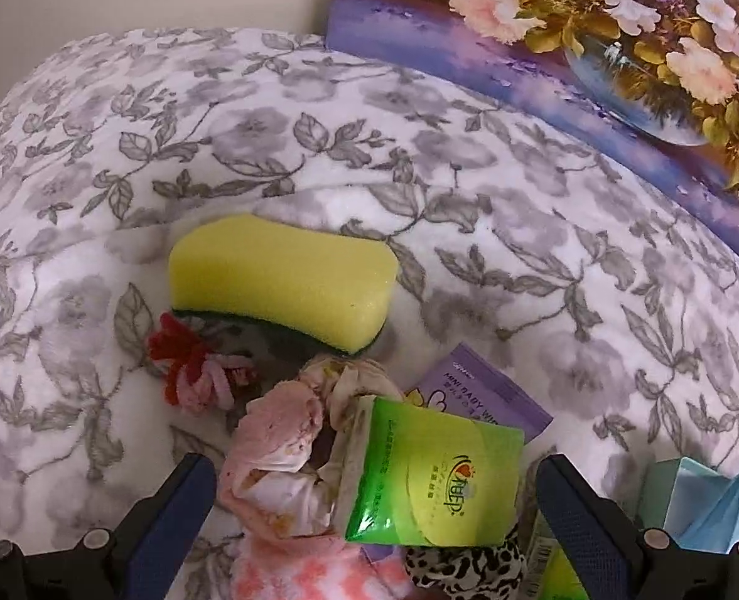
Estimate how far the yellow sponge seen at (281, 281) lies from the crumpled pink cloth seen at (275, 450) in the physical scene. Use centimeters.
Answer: 6.4
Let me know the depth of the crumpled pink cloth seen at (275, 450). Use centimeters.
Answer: 12.1
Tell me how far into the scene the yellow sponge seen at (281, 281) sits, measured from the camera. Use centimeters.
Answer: 14.8
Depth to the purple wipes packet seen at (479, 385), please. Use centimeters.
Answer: 17.3
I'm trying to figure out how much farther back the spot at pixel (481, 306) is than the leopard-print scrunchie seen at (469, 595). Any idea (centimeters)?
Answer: 10.8
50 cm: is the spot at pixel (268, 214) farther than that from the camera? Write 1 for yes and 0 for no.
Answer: 0
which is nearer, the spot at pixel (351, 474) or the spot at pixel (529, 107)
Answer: spot at pixel (351, 474)
